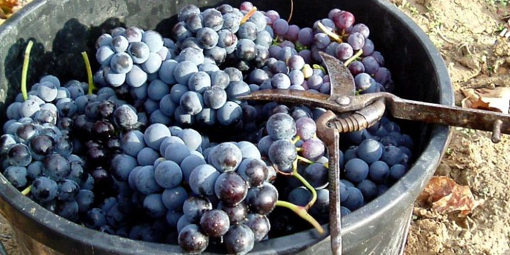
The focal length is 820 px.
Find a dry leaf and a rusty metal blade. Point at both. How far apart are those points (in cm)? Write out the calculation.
Dry leaf: pixel (448, 196), depth ≈ 61.3 cm
Rusty metal blade: pixel (291, 98), depth ≈ 45.7 cm
Difference across the image ≈ 14.1 cm
Depth difference = 61.3 - 45.7 = 15.6 cm
Distance = sqrt(difference across the image^2 + depth difference^2) = sqrt(14.1^2 + 15.6^2) = 21.0 cm
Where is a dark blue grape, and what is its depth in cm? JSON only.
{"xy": [203, 179], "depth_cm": 39.2}
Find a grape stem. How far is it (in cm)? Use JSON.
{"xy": [25, 69], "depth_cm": 48.7}
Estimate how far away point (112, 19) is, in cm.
55.1
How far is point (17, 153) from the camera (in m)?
0.431
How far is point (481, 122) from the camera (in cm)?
43.6
